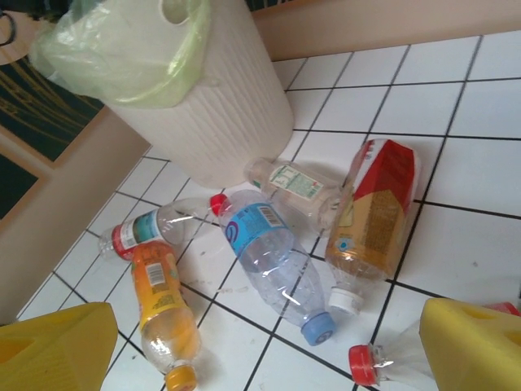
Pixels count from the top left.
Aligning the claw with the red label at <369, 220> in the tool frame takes 4.0 inches to the right and 3.2 inches down.
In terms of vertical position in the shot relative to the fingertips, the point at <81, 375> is further down.
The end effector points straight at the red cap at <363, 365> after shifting 3.1 inches to the right and 6.3 inches down.
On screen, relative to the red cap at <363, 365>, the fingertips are higher.
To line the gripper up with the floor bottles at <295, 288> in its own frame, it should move 1.2 inches to the right and 5.8 inches down.
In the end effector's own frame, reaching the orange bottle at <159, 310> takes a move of 4.7 inches to the left, 8.2 inches down and 8.0 inches forward.
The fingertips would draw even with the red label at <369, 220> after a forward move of 7.7 inches.
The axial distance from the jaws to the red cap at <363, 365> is 4.0 inches.
